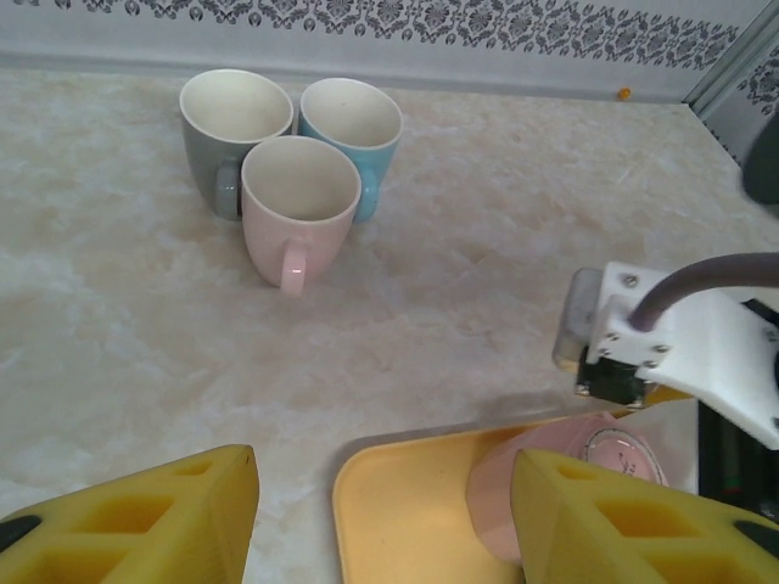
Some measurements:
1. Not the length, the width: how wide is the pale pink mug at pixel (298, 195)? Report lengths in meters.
Best guess: 0.075 meters.
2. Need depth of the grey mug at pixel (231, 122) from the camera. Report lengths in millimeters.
About 378 millimeters.
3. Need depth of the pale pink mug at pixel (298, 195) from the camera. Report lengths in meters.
Maybe 0.374 meters.
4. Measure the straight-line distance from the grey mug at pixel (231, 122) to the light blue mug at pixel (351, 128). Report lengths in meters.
They're about 0.099 meters apart.
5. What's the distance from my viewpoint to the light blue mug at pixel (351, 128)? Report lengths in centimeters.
41.1 centimeters.
